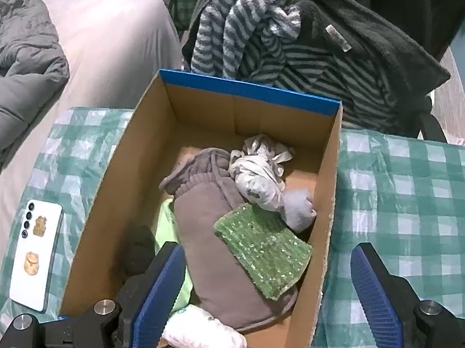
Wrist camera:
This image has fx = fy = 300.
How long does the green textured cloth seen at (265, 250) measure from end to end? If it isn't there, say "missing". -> It comes to about 104 millimetres.
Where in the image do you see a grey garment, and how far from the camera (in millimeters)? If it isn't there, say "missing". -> (214, 244), 312 millimetres
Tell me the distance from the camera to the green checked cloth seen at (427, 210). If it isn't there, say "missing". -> Roughly 393 millimetres from the viewpoint.
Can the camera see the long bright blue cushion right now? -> No
